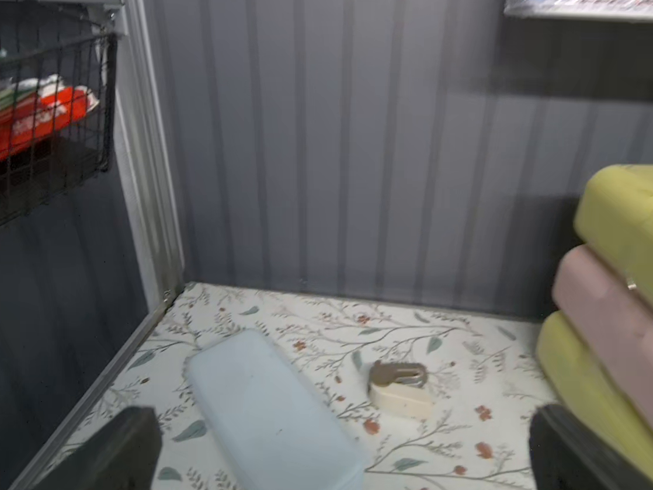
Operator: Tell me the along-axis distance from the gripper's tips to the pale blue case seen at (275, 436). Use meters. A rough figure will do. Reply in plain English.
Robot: In the gripper's forward direction, the gap from the tips to the pale blue case measures 0.16 metres.
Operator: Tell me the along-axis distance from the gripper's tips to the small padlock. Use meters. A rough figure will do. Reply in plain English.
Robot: In the gripper's forward direction, the gap from the tips to the small padlock measures 0.21 metres.
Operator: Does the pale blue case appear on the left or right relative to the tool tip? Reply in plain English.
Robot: Relative to the end effector, the pale blue case falls on the left.
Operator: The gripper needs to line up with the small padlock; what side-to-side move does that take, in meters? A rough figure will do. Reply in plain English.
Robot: The side-to-side move that centers the gripper on the small padlock is 0.07 metres right.
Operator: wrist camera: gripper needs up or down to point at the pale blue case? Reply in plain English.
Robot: In image space, the end effector points at the pale blue case after moving down.
